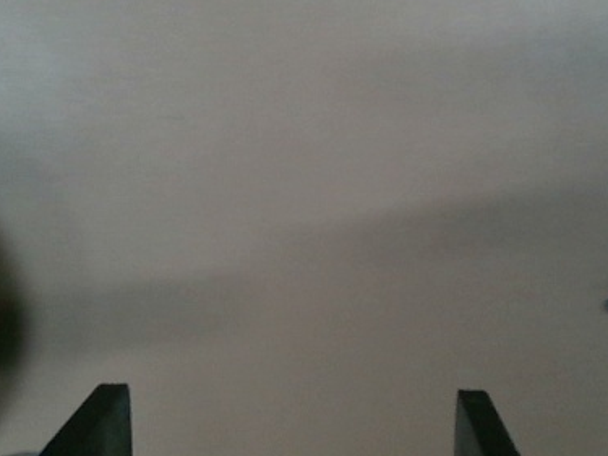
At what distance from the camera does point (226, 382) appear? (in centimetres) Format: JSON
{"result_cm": 34.6}

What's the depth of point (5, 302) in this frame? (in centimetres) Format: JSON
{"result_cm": 32.9}

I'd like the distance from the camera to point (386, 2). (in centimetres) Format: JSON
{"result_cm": 29.8}

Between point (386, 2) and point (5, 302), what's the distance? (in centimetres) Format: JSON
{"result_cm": 24.4}

